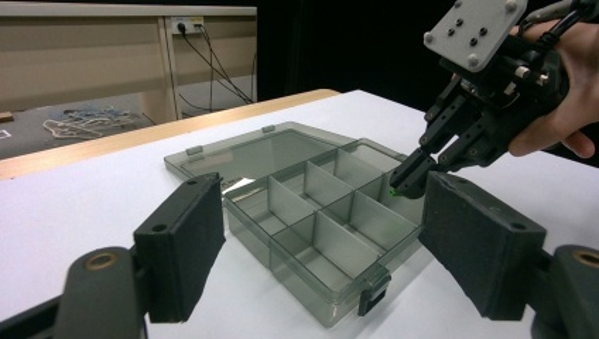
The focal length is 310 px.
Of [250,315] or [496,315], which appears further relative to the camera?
[250,315]

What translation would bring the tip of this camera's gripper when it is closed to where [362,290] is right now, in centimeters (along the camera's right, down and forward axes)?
(3.1, 7.2, 8.6)

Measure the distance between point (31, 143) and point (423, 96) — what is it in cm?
200.3

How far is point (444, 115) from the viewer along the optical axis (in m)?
0.243

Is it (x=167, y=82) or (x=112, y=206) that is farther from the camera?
(x=167, y=82)

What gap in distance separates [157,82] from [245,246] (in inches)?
63.22

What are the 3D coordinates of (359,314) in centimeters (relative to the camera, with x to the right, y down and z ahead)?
(4.2, 9.8, 20.7)

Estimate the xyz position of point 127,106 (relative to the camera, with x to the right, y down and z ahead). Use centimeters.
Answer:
(-121.5, -44.7, 217.0)

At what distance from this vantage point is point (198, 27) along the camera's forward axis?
1585 mm

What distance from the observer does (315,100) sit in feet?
2.119

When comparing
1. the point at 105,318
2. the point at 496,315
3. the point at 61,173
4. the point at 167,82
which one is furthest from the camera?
the point at 167,82

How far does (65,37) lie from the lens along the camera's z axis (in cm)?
127.2

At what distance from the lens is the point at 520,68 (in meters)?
0.179

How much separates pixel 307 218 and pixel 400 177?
88mm

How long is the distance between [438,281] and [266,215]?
161mm

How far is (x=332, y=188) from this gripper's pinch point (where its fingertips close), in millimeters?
185

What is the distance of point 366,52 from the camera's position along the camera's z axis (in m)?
1.111

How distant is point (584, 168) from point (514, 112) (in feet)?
1.158

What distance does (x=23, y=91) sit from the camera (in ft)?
4.165

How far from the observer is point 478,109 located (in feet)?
0.775

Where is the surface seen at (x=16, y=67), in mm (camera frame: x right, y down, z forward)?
(-1131, -410, 1220)

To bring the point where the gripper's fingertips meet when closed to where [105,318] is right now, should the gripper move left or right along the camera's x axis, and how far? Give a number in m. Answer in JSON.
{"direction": "left", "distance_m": 0.041}

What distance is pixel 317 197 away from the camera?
31.8cm

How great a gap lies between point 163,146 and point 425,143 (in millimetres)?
322

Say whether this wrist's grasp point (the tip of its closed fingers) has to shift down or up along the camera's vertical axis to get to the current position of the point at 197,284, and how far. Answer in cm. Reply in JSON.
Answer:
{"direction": "down", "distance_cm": 2.3}

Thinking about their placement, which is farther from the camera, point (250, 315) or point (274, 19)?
point (274, 19)

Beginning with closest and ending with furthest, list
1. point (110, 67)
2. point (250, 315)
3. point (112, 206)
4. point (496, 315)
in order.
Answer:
point (496, 315), point (250, 315), point (112, 206), point (110, 67)
